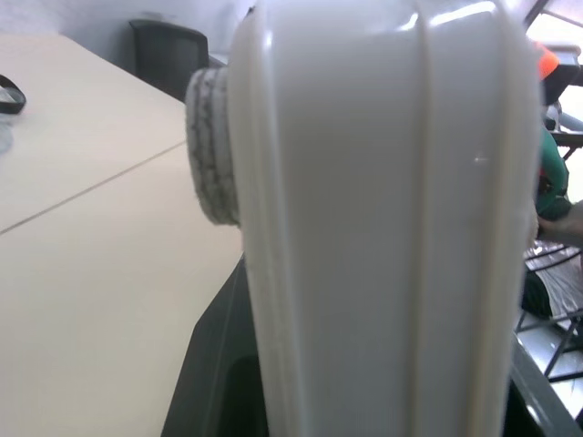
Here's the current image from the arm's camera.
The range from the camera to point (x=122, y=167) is 471 millimetres.
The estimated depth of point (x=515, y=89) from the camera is 57 millimetres.
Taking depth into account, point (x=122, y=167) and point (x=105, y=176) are 31 millimetres apart.
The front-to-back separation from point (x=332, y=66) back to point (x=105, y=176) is 387 millimetres.
